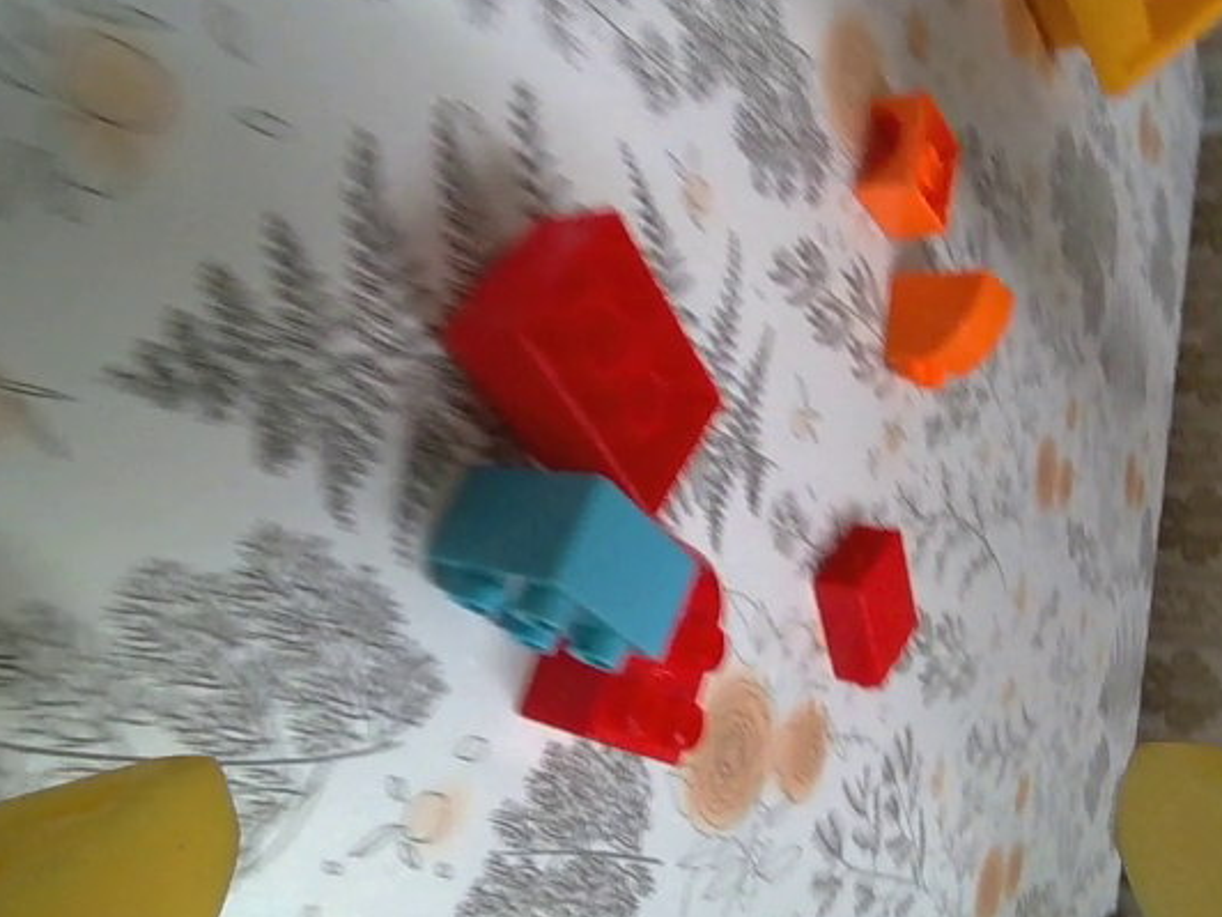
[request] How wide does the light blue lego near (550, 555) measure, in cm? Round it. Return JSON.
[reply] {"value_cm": 4}
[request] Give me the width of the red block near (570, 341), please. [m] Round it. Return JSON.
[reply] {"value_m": 0.05}
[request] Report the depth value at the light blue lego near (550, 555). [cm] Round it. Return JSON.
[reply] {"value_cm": 14}
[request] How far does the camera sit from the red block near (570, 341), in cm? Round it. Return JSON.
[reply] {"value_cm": 15}
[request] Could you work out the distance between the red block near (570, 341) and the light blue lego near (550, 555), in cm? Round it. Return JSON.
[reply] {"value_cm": 3}
